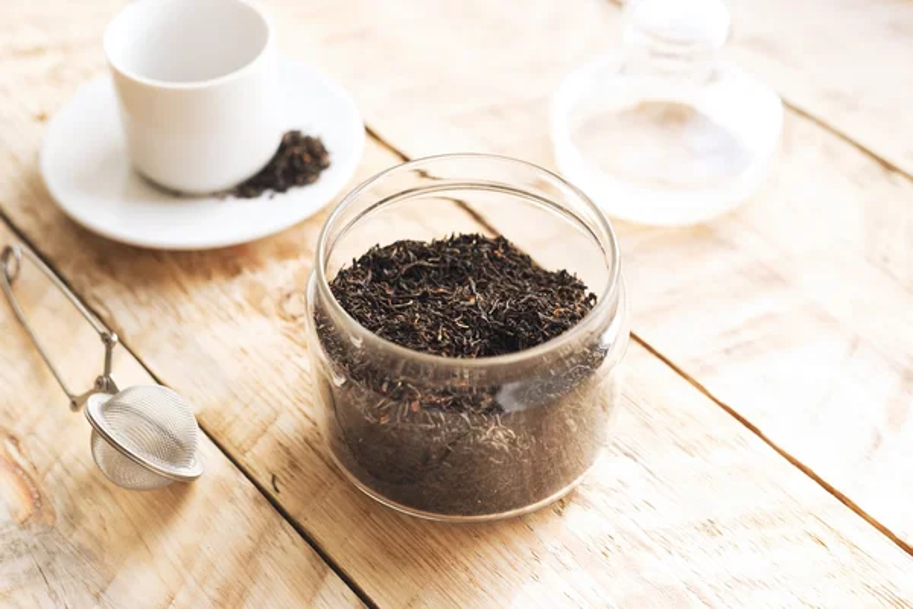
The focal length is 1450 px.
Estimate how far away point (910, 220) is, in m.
0.670
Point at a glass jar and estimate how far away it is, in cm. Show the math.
Location: (469, 401)
Edges: (457, 519), (481, 157)
Apparent size = √((481 - 457)² + (519 - 157)²) = 363 px
Real size ≈ 12.9 cm
Depth = focal length · real size / apparent size = 1450 · 12.9 / 363 = 51.5 cm
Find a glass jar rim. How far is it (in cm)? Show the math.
Location: (487, 360)
Edges: (317, 262), (618, 280)
Apparent size = √((618 - 317)² + (280 - 262)²) = 302 px
Real size ≈ 10.3 cm
Depth = focal length · real size / apparent size = 1450 · 10.3 / 302 = 49.5 cm
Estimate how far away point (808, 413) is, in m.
0.585
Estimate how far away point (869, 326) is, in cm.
62.0
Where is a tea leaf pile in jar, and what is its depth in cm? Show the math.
Location: (455, 417)
Edges: (400, 241), (522, 506)
Apparent size = √((522 - 400)² + (506 - 241)²) = 292 px
Real size ≈ 10.4 cm
Depth = focal length · real size / apparent size = 1450 · 10.4 / 292 = 51.6 cm
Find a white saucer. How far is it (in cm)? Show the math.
Location: (190, 218)
Edges: (47, 188), (361, 154)
Apparent size = √((361 - 47)² + (188 - 154)²) = 316 px
Real size ≈ 14.2 cm
Depth = focal length · real size / apparent size = 1450 · 14.2 / 316 = 65.2 cm
